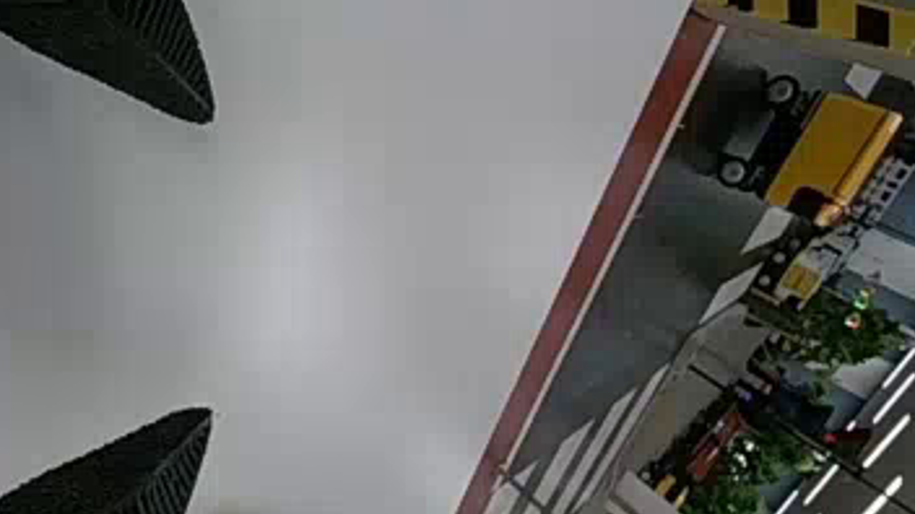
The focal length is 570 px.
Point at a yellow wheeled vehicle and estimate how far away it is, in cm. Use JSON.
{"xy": [801, 157], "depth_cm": 333.2}
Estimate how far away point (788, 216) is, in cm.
625.1
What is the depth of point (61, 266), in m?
0.201
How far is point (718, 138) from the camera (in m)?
3.346
